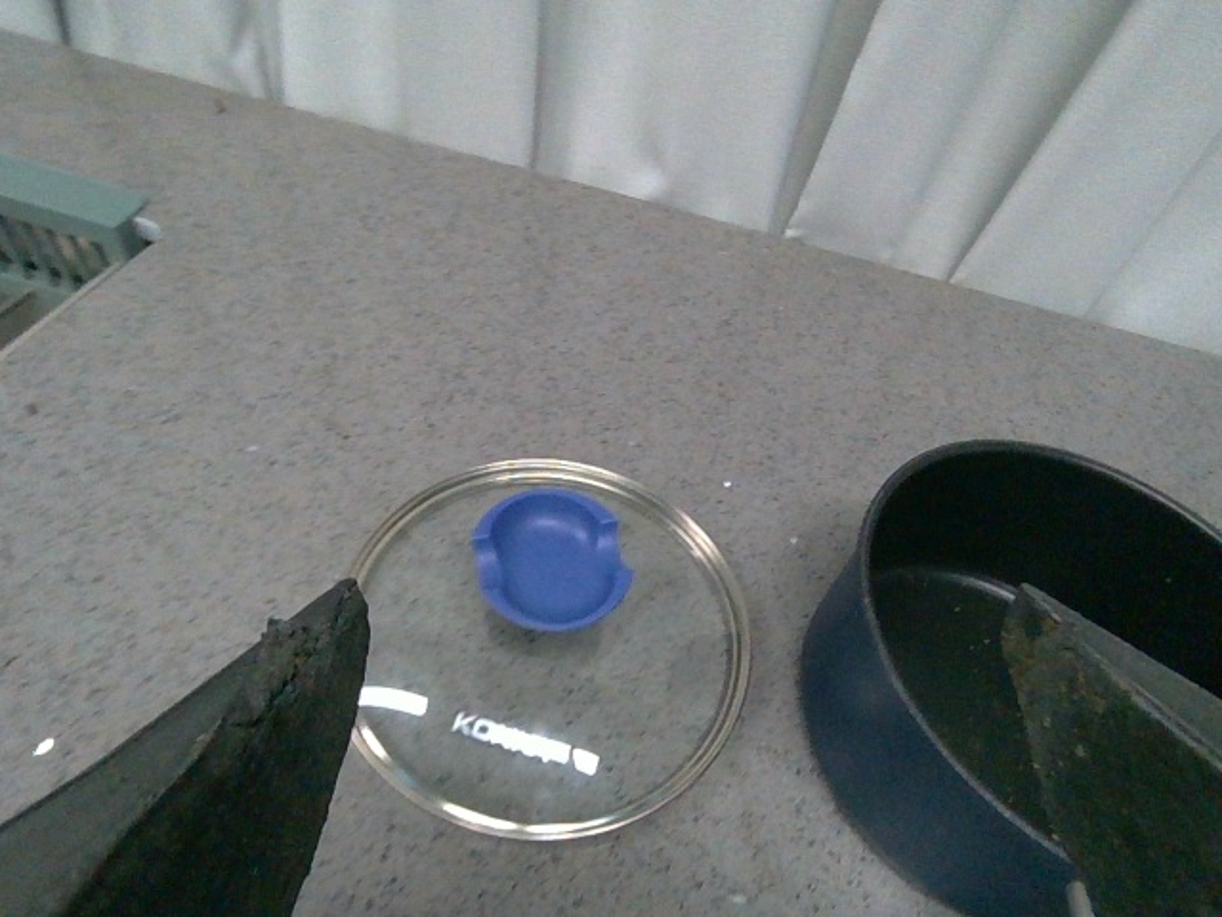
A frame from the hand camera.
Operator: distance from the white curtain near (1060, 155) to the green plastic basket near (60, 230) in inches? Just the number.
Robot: 24.3
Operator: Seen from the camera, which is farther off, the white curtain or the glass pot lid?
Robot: white curtain
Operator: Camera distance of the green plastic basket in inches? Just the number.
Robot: 18.2
